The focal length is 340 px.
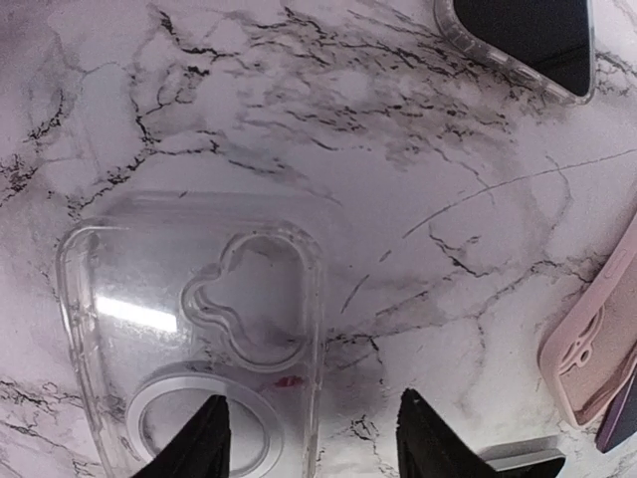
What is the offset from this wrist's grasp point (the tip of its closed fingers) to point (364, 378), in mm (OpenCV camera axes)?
(17, -4, 15)

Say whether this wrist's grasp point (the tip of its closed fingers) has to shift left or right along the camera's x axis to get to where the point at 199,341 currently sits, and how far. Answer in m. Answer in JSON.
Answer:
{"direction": "left", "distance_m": 0.035}

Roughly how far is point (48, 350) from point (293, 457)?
0.098 meters

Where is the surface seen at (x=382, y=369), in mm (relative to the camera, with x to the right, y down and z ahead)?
(25, 45, 109)

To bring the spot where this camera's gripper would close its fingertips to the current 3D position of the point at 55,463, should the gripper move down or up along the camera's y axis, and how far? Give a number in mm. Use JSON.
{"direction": "down", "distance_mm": 48}

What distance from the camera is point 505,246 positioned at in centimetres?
10.9

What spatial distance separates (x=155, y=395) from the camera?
0.327 ft

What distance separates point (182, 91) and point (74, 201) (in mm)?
48

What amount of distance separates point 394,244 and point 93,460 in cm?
14.5

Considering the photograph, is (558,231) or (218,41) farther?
(558,231)

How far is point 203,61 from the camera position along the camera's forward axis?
8.9 cm

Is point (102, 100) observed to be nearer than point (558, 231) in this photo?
Yes

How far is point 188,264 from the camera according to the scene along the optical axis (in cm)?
9.6

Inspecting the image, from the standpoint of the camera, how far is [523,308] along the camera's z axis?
0.114 metres

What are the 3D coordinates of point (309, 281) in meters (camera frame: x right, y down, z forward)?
(0.000, 0.013, 0.102)

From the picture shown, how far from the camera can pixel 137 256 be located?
9.4 centimetres

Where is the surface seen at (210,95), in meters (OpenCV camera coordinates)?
(-0.029, -0.041, 0.091)

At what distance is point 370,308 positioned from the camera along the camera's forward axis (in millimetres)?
105

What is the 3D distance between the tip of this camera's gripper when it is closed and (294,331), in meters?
0.025

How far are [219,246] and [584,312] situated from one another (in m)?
0.144

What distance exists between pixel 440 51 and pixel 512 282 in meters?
0.086

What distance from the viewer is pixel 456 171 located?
10.3cm

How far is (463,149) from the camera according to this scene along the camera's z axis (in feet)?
0.337

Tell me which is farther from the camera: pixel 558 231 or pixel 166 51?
pixel 558 231

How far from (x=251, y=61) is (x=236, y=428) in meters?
0.119
